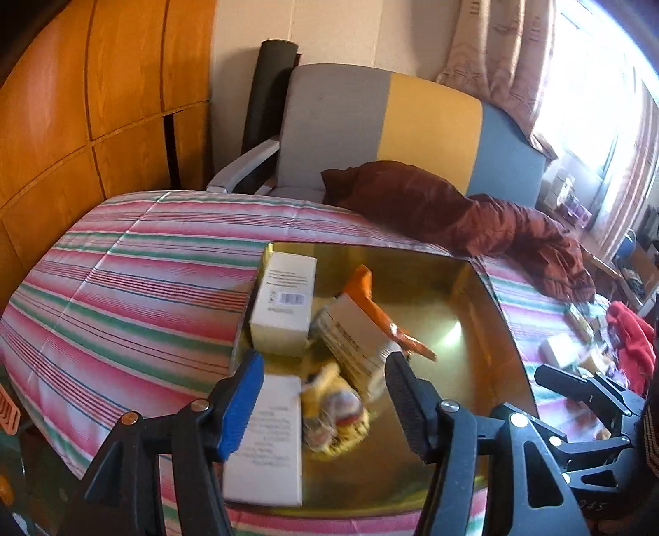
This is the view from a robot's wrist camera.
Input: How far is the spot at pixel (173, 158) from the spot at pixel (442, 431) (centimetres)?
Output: 123.8cm
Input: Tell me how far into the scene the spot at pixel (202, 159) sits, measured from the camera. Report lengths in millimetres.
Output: 1080mm
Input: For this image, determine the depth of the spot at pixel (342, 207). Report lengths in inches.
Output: 19.2in
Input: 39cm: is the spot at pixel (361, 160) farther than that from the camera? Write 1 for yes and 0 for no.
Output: 1
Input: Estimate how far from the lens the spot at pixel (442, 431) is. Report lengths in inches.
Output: 2.6in
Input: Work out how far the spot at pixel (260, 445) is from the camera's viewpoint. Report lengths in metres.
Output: 0.139m
